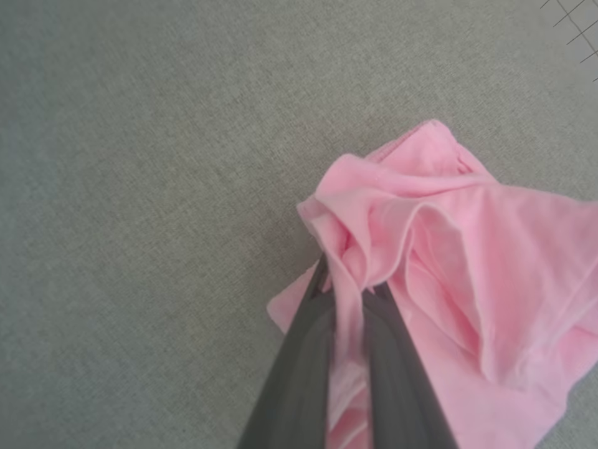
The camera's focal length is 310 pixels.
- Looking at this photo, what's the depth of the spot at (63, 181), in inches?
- I'd say 6.5 in.
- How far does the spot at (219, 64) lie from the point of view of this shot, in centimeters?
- Depth: 17.7 cm.
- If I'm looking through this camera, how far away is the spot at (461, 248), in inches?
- Approximately 4.2 in.
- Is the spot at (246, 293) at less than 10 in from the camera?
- Yes
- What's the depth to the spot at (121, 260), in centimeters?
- The camera is 16.2 cm from the spot at (121, 260).
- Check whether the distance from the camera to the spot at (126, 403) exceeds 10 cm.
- Yes
